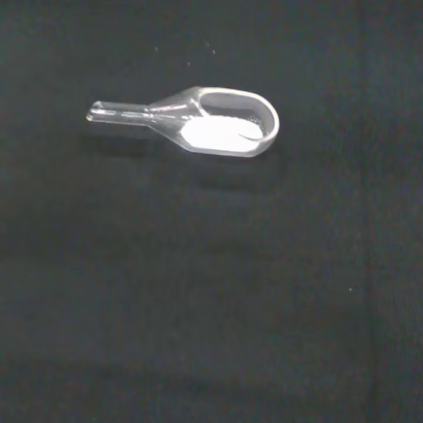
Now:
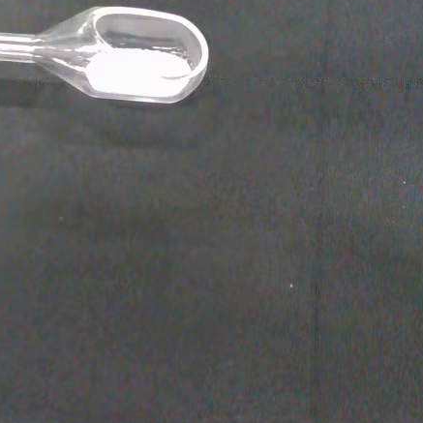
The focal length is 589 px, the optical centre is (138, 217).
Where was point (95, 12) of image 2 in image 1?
[199, 90]
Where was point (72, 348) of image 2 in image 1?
[191, 334]
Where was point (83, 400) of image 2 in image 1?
[204, 370]
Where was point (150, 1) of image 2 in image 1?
[225, 79]
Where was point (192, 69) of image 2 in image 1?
[265, 133]
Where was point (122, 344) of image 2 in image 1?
[228, 331]
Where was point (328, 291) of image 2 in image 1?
[376, 294]
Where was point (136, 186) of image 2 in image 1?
[228, 218]
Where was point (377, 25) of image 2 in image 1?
[399, 102]
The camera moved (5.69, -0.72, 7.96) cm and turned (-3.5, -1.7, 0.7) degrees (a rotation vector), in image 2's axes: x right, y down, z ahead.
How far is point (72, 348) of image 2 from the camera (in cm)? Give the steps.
Match in image 1: (191, 334)
Lens distortion: small
With the camera's turn undone = (191, 334) rotated by (3.5, 1.7, -0.7) degrees = (209, 297)
Parallax in x = 209 - 72 = 137 px
Pixels from centre = 209 - 138 = 71 px
Depth = (focal length * move right - pixels from centre * move ahead) / parallax = (589 * 5.69 - 71 * 7.96) / 137 = (3351.41 - 565.16) / 137 = 2786.25 / 137 = 20.3 cm
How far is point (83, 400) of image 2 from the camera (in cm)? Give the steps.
Match in image 1: (204, 370)
Lens distortion: small
With the camera's turn undone = (204, 370) rotated by (3.5, 1.7, -0.7) degrees = (222, 332)
Parallax in x = 222 - 83 = 139 px
Pixels from centre = 222 - 138 = 84 px
Depth = (focal length * move right - pixels from centre * move ahead) / parallax = (589 * 5.69 - 84 * 7.96) / 139 = (3351.41 - 668.64) / 139 = 2682.77 / 139 = 19.3 cm
